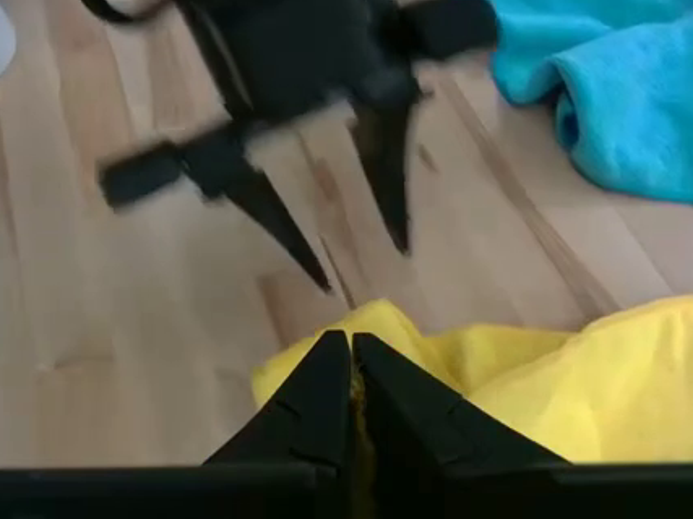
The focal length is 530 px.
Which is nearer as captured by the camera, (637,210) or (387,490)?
(387,490)

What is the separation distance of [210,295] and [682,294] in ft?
0.884

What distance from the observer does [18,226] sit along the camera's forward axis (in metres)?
0.314

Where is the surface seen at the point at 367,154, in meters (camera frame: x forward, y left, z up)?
(0.256, -0.010, 0.050)

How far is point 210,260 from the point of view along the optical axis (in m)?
0.309

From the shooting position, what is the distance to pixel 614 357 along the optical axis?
0.276 metres

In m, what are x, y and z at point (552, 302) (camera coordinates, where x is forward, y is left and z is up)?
(0.306, -0.116, -0.024)

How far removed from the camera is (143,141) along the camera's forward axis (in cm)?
34.5

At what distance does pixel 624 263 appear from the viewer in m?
0.319

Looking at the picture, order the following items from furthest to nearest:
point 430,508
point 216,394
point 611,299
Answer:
point 611,299 > point 216,394 > point 430,508

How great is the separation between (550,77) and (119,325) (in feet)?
0.990

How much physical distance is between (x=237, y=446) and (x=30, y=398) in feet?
0.877

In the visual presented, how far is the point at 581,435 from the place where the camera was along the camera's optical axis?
257mm

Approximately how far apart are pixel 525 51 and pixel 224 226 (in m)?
0.238

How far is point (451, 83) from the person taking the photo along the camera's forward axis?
1.228ft

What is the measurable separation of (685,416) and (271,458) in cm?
27.9

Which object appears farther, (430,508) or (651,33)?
(651,33)

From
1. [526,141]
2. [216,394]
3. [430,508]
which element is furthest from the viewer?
[526,141]

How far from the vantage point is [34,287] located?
29.7cm

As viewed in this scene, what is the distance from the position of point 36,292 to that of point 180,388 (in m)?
0.107

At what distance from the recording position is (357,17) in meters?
0.172

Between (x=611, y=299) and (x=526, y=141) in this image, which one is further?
(x=526, y=141)

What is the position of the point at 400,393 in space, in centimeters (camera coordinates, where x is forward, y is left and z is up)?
(7.8, -0.8, -2.0)
